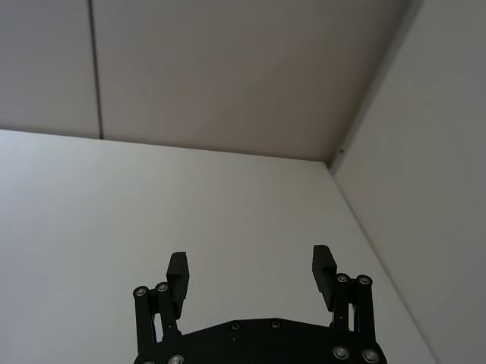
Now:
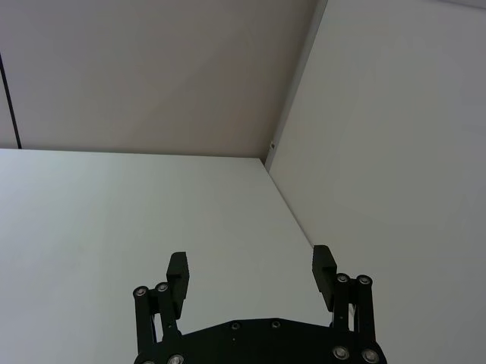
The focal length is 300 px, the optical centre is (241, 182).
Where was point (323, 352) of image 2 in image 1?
on the gripper
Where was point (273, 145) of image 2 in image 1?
[342, 151]
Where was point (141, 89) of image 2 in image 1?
[216, 86]
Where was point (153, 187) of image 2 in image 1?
[219, 184]
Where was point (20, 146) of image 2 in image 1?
[101, 136]
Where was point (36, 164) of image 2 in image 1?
[115, 154]
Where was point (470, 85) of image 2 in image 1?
out of view
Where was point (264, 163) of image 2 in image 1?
[329, 167]
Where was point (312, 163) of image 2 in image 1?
[387, 173]
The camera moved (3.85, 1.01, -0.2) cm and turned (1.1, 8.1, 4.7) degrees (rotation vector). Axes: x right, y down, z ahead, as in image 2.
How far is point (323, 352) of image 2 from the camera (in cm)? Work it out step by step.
Same point in image 1: it moves with the camera, so can't triangulate
Estimated depth ≈ 10.2 cm
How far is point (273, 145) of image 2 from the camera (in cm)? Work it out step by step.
Same point in image 1: (342, 151)
Lens distortion: small
Corrected for the turn = (342, 151) rotated by (-1.1, -8.1, -4.7) degrees = (294, 152)
Shift in x = 294 - 273 = 21 px
Pixels from centre = 294 - 241 = 53 px
Depth = (focal length · move right - pixels from centre · move ahead) / shift = (300 · 3.85 - 53 · (-0.2)) / 21 = (1155 - (-10.6)) / 21 = 1165.6 / 21 = 55.5 cm
